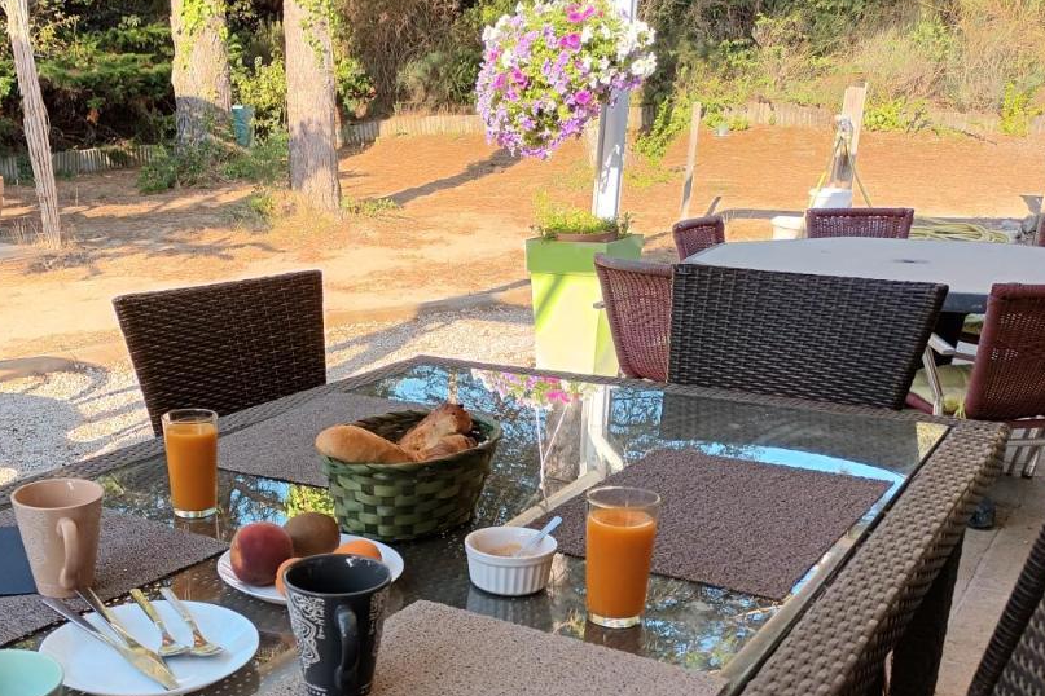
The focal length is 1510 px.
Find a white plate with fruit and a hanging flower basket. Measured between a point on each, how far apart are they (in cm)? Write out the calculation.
White plate with fruit: pixel (292, 545), depth ≈ 146.9 cm
Hanging flower basket: pixel (557, 70), depth ≈ 418.5 cm
Difference across the image ≈ 144.4 cm
Depth difference = 418.5 - 146.9 = 271.6 cm
Distance = √(difference across the image² + depth difference²) = √(144.4² + 271.6²) = 307.6 cm
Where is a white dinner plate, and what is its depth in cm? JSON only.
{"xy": [184, 666], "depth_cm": 131.8}
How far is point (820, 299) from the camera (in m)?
2.303
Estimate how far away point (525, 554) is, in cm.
147.7
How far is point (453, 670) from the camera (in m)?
1.306
